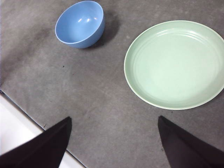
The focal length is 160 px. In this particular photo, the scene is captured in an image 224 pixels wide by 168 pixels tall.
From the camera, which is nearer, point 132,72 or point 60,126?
point 60,126

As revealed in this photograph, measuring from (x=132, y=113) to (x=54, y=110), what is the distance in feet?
0.615

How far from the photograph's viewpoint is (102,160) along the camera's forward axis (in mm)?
308

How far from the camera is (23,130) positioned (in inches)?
15.20

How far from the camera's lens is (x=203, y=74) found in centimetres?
30.8

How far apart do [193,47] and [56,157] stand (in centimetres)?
33.3

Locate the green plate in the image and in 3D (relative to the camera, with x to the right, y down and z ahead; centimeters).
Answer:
(175, 63), at (12.7, -4.3, 33.4)

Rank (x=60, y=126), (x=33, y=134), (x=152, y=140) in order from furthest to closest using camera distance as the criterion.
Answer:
1. (x=33, y=134)
2. (x=152, y=140)
3. (x=60, y=126)

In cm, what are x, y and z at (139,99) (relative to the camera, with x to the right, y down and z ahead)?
(5.3, 3.3, 33.3)

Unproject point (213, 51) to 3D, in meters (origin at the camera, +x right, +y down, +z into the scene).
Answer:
(0.196, -0.063, 0.314)

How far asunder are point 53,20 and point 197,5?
418mm

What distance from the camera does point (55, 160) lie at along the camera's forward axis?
0.096m

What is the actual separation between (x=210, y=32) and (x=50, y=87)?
1.271ft

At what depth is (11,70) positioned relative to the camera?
18.84 inches

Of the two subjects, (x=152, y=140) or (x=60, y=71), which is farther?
(x=60, y=71)

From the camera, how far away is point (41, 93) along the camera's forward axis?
412 mm

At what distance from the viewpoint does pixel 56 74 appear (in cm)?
42.2

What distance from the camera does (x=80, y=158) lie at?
0.321m

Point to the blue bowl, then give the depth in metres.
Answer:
[81, 24], 0.454 metres
